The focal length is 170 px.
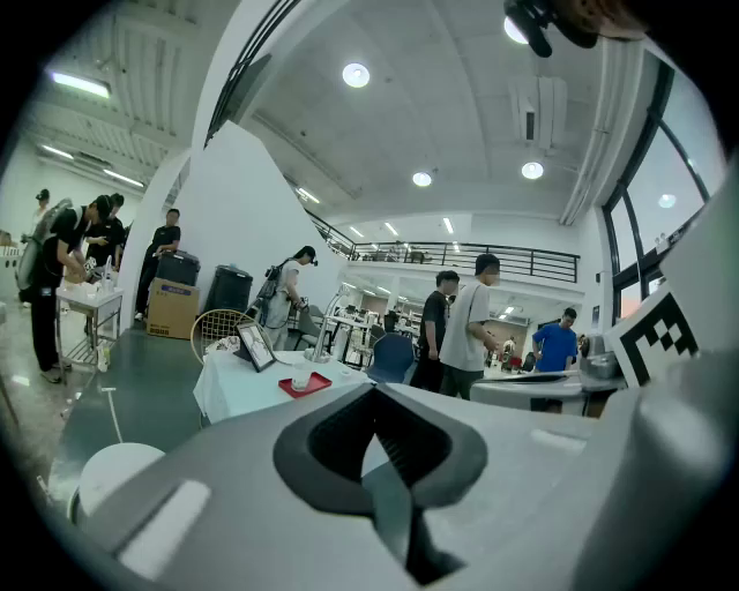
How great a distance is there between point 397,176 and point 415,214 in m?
1.26

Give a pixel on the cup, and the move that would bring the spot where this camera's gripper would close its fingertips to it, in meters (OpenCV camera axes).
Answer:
(301, 378), offset (-0.242, 0.213, 0.418)

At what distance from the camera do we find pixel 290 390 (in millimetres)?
515

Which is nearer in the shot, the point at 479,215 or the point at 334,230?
the point at 479,215

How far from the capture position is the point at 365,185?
525.5cm

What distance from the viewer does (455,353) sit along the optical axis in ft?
3.60

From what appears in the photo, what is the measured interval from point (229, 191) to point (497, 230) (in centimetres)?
606.3

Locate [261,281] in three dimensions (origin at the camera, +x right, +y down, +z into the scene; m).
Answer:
(-2.024, -0.312, 2.875)

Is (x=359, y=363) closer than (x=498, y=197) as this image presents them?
Yes

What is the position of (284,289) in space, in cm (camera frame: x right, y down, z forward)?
(-94.7, -9.7, 177.0)

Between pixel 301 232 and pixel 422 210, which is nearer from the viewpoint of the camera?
pixel 301 232

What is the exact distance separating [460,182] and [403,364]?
199.94 inches

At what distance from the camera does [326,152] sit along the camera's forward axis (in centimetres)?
410.2

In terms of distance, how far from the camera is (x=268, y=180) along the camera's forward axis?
2578mm

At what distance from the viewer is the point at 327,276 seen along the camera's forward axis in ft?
13.72

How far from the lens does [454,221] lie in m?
4.71

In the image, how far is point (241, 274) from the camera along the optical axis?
2205 mm

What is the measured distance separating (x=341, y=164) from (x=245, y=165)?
3.16m
